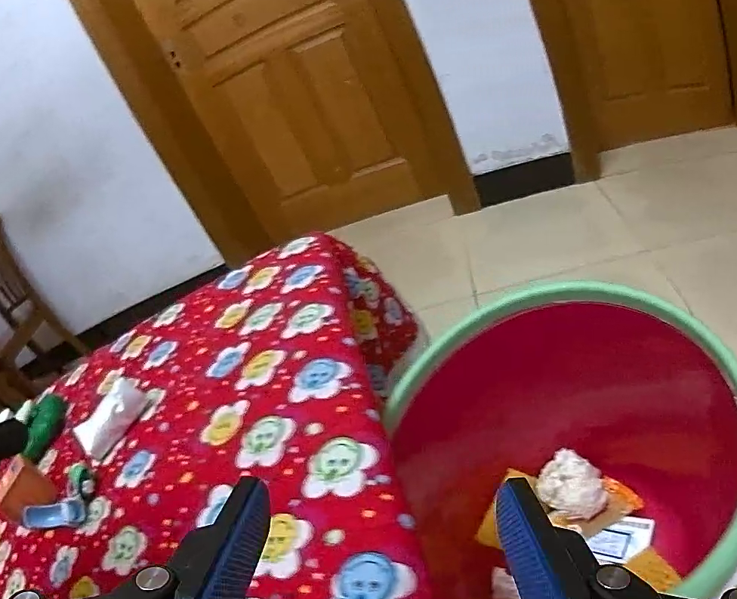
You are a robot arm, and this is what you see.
Could you estimate how far the red bin at (587, 377) is from the camera, in cm? 33 centimeters
For this image, is the camera closer to the spot at (484, 159) or not, when compared with the spot at (146, 308)? Yes
distance from the spot at (146, 308) to the red bin at (587, 377), in cm? 200 centimeters
